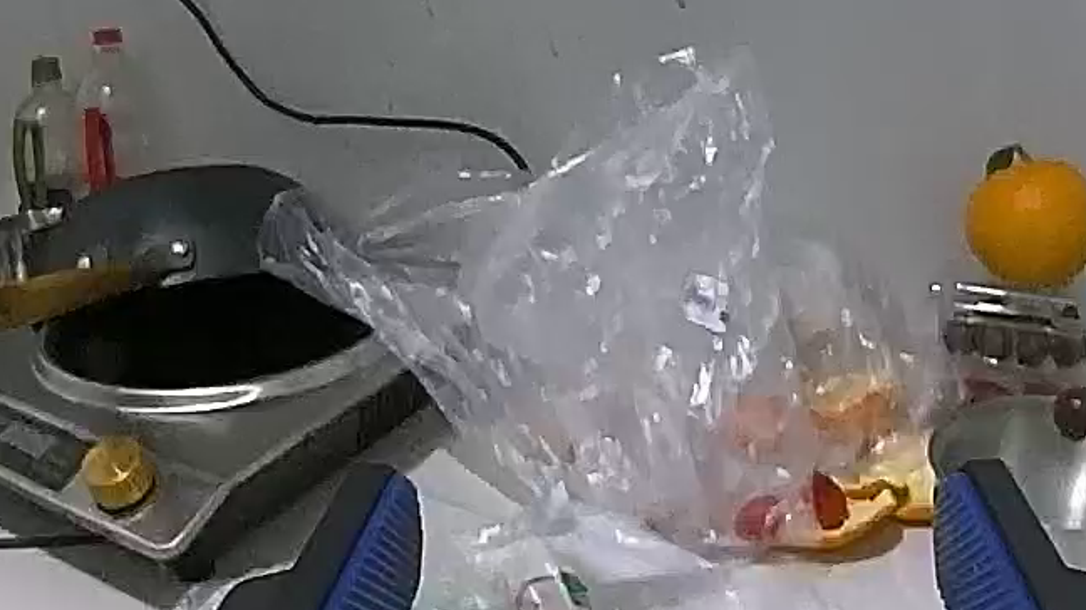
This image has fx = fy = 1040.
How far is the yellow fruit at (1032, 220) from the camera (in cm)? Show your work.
Real size ≈ 8.8 cm
Edge pixels: (1020, 287), (1044, 160)
Apparent size = √((1044 − 1020)² + (287 − 160)²) = 129 px
Depth = focal length × real size ÷ apparent size = 1040 × 8.8 ÷ 129 = 70.9 cm
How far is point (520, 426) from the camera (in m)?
0.633
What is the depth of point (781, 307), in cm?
60.6
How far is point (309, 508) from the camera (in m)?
0.619
